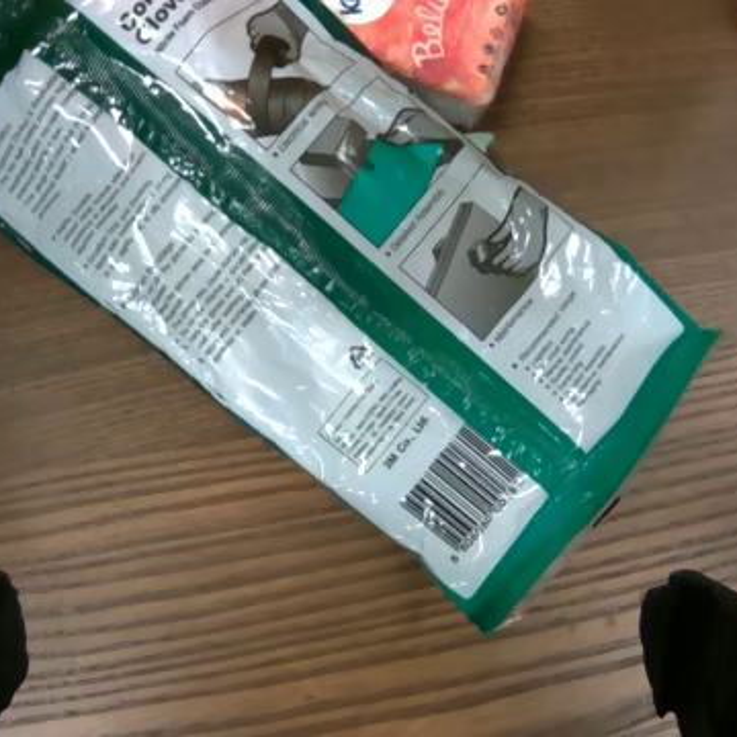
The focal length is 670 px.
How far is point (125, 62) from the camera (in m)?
0.210
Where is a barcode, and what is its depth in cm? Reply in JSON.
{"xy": [471, 488], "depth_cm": 23.1}
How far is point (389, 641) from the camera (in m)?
0.258
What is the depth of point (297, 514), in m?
0.256
